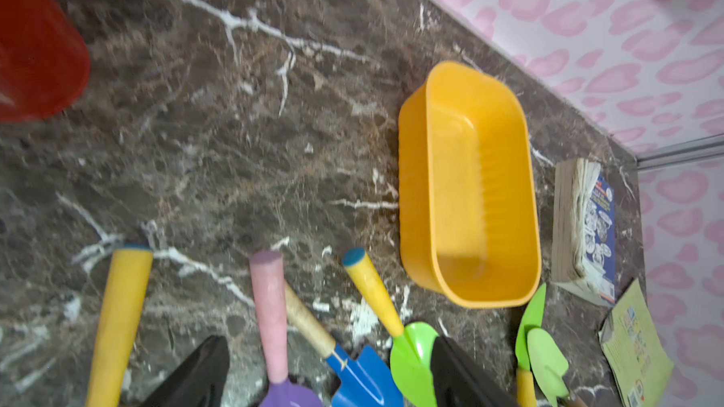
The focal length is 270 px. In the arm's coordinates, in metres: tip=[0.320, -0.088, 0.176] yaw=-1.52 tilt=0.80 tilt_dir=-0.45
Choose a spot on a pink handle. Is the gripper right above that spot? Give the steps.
Pink handle: pixel (266, 263)
Going straight down, the gripper lands at: (252, 299)
Gap right in the image ≈ 0.006 m
Gap up in the image ≈ 0.027 m
Image right, in the arm's axes = (cos(yaw), sin(yaw)) = (cos(-1.52), sin(-1.52)) = (0.051, -0.999)
Image up, in the arm's axes = (-sin(yaw), cos(yaw)) = (0.999, 0.051)
Move = gap right · image right + gap up · image up = 0.006 · (0.051, -0.999) + 0.027 · (0.999, 0.051) = (0.027, -0.005) m
Goal = tip + move = (0.320, -0.088) + (0.027, -0.005) = (0.347, -0.093) m
Distance to move = √(0.027² + (-0.005)²) = 0.027 m
Lined up (within 0.02 m)? 0.027 ≥ 0.02, so no
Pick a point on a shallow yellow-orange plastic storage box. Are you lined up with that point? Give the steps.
Shallow yellow-orange plastic storage box: pixel (467, 199)
Going straight down, the gripper lands at: (252, 299)
Gap right in the image ≈ 0.282 m
Gap up in the image ≈ 0.103 m
Image right, in the arm's axes = (cos(yaw), sin(yaw)) = (cos(-1.52), sin(-1.52)) = (0.051, -0.999)
Image up, in the arm's axes = (-sin(yaw), cos(yaw)) = (0.999, 0.051)
Move = gap right · image right + gap up · image up = 0.282 · (0.051, -0.999) + 0.103 · (0.999, 0.051) = (0.117, -0.276) m
Goal = tip + move = (0.320, -0.088) + (0.117, -0.276) = (0.437, -0.364) m
Distance to move = √(0.117² + (-0.276)²) = 0.300 m
Lined up (within 0.02 m)? 0.300 ≥ 0.02, so no
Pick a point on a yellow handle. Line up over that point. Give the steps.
Yellow handle: pixel (357, 263)
Going straight down, the gripper lands at: (252, 299)
Gap right in the image ≈ 0.088 m
Gap up in the image ≈ 0.026 m
Image right, in the arm's axes = (cos(yaw), sin(yaw)) = (cos(-1.52), sin(-1.52)) = (0.051, -0.999)
Image up, in the arm's axes = (-sin(yaw), cos(yaw)) = (0.999, 0.051)
Move = gap right · image right + gap up · image up = 0.088 · (0.051, -0.999) + 0.026 · (0.999, 0.051) = (0.030, -0.087) m
Goal = tip + move = (0.320, -0.088) + (0.030, -0.087) = (0.350, -0.175) m
Distance to move = √(0.030² + (-0.087)²) = 0.092 m
Already lined up (within 0.02 m)? 0.092 ≥ 0.02, so no
